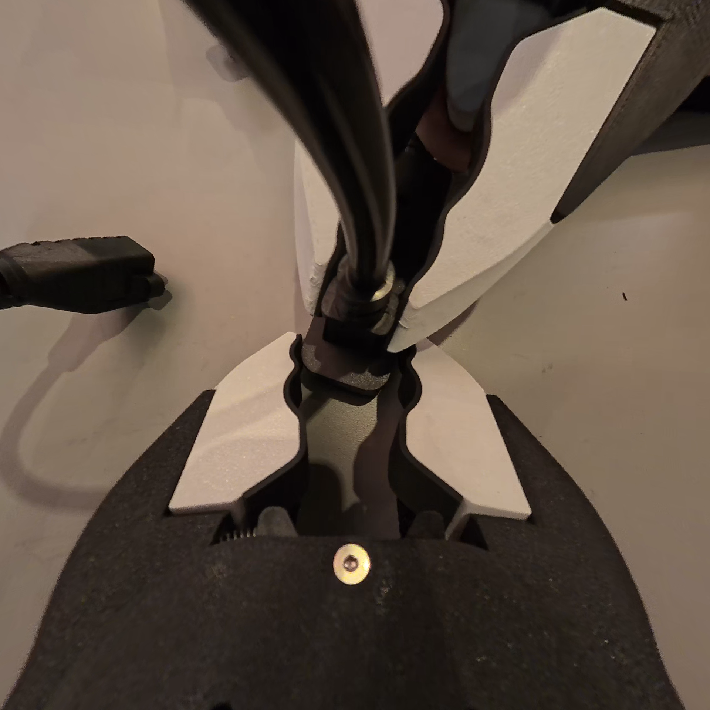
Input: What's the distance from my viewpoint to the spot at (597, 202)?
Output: ~7 inches
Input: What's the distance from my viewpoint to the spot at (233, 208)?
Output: ~6 inches
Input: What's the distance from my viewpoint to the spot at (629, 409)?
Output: ~6 inches
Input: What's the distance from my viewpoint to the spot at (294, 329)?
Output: ~6 inches
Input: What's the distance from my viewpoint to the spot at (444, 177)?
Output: ~7 inches
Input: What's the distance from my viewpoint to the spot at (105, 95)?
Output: ~7 inches
